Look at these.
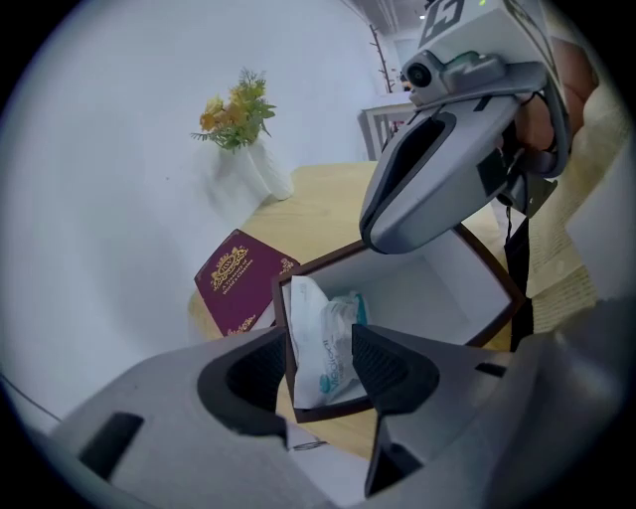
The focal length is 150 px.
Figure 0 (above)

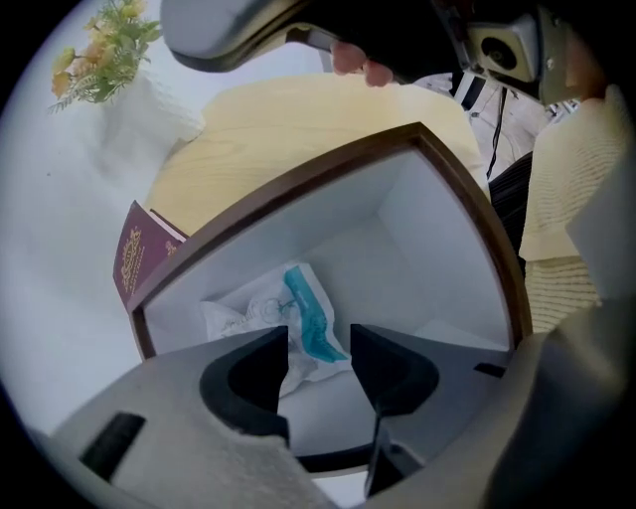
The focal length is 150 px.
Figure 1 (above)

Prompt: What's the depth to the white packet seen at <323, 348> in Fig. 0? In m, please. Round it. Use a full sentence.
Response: The white packet seen at <323, 348> in Fig. 0 has a depth from the camera of 0.10m.

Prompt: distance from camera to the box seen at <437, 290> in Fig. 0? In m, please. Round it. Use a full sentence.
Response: The camera is separated from the box seen at <437, 290> in Fig. 0 by 0.17m.

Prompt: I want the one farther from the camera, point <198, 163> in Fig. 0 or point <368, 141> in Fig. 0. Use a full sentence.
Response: Of the two, point <198, 163> in Fig. 0 and point <368, 141> in Fig. 0, the farther is point <368, 141> in Fig. 0.

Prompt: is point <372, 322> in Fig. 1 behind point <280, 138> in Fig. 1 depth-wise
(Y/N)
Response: N.

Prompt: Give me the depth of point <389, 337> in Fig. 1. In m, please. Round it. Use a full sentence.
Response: Point <389, 337> in Fig. 1 sits 0.07m from the camera.

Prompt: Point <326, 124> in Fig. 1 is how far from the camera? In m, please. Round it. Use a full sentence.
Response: Point <326, 124> in Fig. 1 is at a depth of 0.17m.

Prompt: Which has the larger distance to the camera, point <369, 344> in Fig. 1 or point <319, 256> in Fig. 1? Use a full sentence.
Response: In terms of distance to the camera, between point <369, 344> in Fig. 1 and point <319, 256> in Fig. 1 the larger belongs to point <319, 256> in Fig. 1.

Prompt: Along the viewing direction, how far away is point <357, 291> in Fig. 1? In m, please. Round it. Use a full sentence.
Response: Looking through the camera, point <357, 291> in Fig. 1 is about 0.12m away.

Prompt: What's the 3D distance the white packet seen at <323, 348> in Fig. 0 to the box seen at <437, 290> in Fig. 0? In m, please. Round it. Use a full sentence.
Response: Taking depth into account, the white packet seen at <323, 348> in Fig. 0 and the box seen at <437, 290> in Fig. 0 are 0.17m apart.

